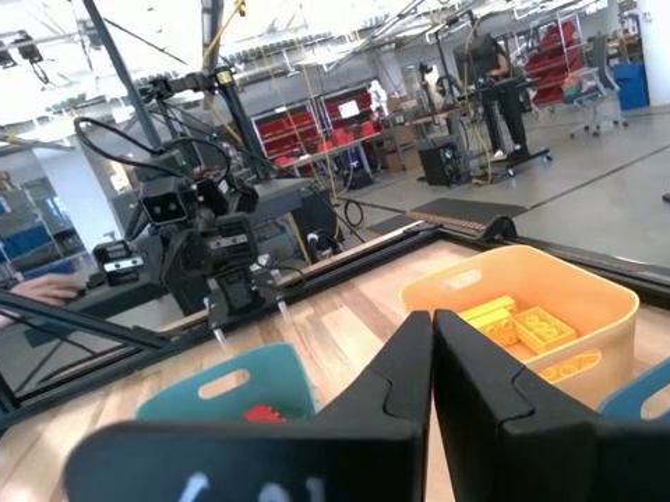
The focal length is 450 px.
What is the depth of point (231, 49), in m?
4.33
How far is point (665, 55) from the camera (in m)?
5.01
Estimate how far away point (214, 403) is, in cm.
41.7
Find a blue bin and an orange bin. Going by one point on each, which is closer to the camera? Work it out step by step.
Blue bin: at (628, 71), depth ≈ 530.4 cm
Orange bin: at (585, 367), depth ≈ 30.1 cm
Comparison: 30.1 < 530.4
Closer: orange bin
